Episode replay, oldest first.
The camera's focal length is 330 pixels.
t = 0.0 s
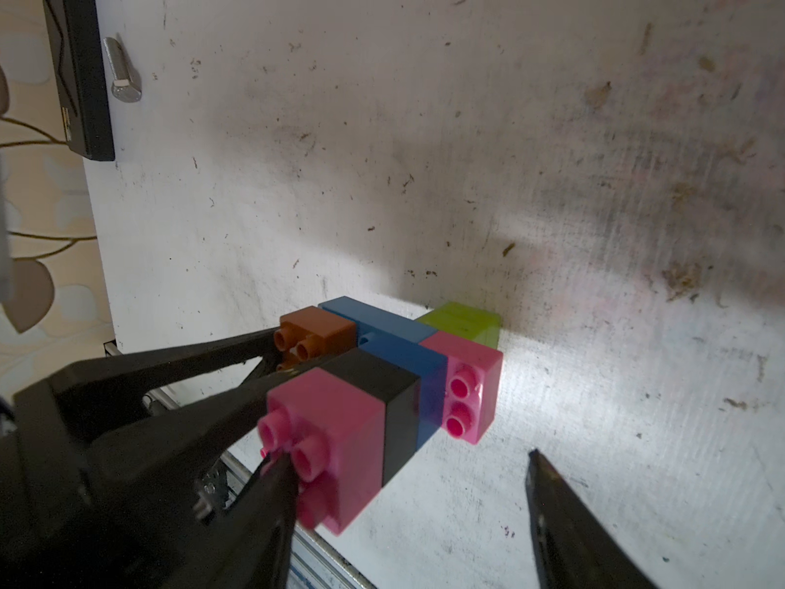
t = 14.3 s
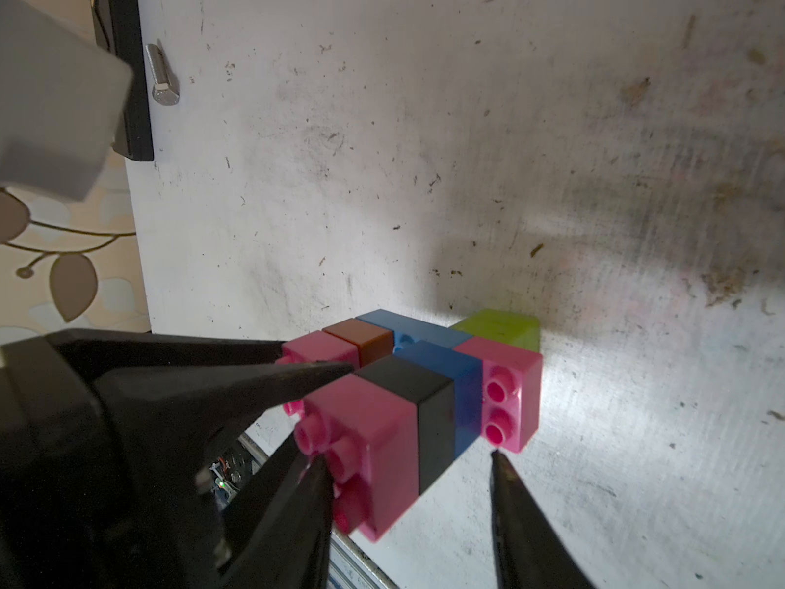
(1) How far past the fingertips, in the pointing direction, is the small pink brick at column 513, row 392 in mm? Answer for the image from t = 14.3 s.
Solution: The small pink brick at column 513, row 392: 31 millimetres.
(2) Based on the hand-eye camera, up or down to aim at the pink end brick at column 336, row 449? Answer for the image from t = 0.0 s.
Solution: Go up.
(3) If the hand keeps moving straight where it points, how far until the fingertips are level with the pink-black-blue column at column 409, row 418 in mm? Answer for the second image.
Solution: I'd say 8 millimetres.
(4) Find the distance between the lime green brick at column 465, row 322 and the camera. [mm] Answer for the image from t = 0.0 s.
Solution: I'd say 171 millimetres.
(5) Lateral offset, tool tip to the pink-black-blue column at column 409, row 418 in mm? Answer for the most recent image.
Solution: 2 millimetres to the left to line up with the pink-black-blue column at column 409, row 418.
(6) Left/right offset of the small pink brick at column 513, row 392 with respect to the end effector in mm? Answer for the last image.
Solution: 36 millimetres to the right, approximately.
